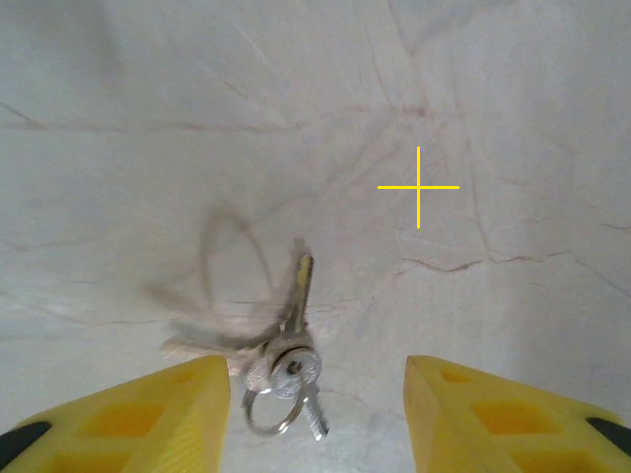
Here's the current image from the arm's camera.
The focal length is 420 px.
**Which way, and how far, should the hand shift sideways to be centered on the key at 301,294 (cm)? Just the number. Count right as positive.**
-0.4

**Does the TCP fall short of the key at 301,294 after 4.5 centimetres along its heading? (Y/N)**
N

